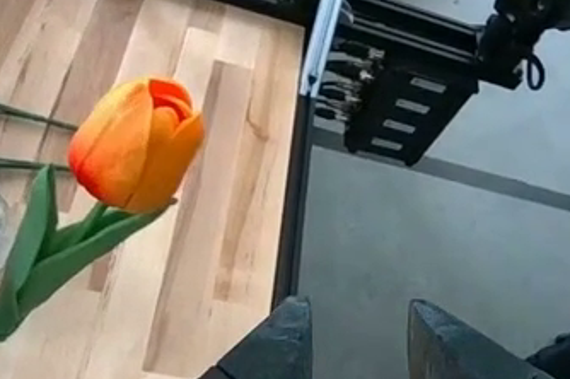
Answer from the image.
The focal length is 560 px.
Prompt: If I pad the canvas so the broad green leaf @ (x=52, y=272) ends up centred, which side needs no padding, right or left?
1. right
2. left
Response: 1.

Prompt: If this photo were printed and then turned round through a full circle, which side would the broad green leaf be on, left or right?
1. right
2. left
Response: 2.

